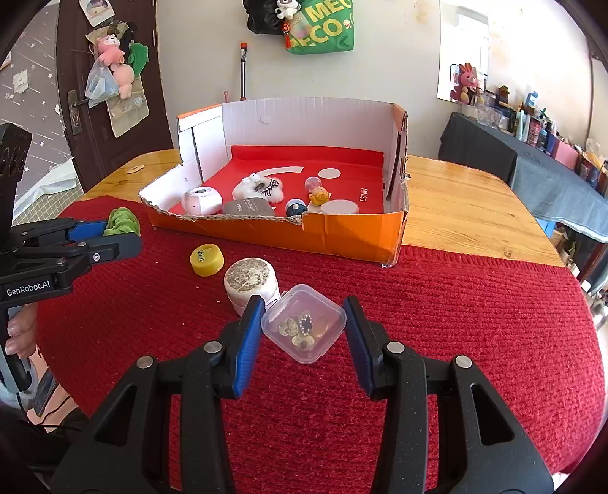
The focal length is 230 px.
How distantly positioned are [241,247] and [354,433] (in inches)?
6.98

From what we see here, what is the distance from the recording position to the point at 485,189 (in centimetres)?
31.9

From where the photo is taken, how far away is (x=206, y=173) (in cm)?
33.5

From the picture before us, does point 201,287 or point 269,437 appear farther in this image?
point 201,287

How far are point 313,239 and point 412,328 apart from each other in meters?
0.100

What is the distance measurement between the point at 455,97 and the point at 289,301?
1361 millimetres

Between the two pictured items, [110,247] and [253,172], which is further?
[253,172]

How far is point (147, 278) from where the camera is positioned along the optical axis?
18.6 centimetres

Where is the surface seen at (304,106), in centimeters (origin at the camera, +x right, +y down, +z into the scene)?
(0.3, -20.3, 31.1)

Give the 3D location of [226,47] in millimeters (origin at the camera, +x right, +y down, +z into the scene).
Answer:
(-439, -1132, 961)

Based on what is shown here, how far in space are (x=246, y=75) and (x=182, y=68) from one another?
1.629 ft

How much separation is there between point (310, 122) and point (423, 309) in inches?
11.68

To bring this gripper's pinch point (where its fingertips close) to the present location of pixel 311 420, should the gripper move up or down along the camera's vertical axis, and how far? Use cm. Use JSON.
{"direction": "down", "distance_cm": 6.2}

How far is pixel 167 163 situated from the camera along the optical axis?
1.481 ft

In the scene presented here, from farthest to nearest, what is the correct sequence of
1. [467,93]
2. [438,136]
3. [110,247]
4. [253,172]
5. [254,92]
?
[254,92]
[438,136]
[467,93]
[253,172]
[110,247]

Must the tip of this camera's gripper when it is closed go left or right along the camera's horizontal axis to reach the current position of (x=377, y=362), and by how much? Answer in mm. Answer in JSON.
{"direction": "right", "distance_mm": 25}

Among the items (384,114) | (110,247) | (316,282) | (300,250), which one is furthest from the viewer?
(384,114)

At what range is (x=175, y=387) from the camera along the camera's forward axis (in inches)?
2.45

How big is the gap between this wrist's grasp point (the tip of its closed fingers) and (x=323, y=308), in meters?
0.022

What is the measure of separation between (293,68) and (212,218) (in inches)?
48.59

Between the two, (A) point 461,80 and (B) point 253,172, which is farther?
(A) point 461,80

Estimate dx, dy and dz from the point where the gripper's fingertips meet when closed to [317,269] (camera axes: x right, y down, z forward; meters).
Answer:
(0.011, -0.014, 0.057)

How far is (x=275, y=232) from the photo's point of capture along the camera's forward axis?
0.182 m

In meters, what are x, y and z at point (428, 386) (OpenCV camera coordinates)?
(0.045, 0.051, 0.063)

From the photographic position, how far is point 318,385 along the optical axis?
119 millimetres

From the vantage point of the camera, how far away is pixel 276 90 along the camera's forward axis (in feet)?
3.647

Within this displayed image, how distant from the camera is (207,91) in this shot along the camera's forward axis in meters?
1.173
